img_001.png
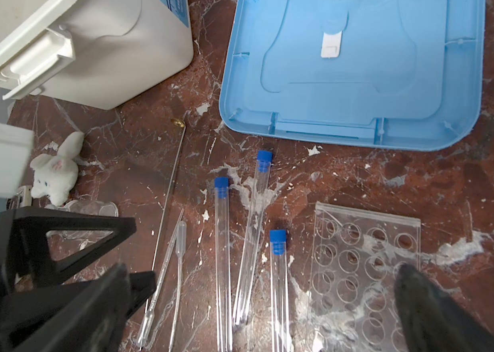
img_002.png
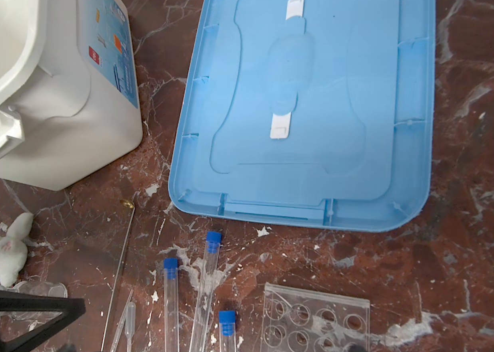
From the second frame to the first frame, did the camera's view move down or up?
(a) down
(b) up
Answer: a
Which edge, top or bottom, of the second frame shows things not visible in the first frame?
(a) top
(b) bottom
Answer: a
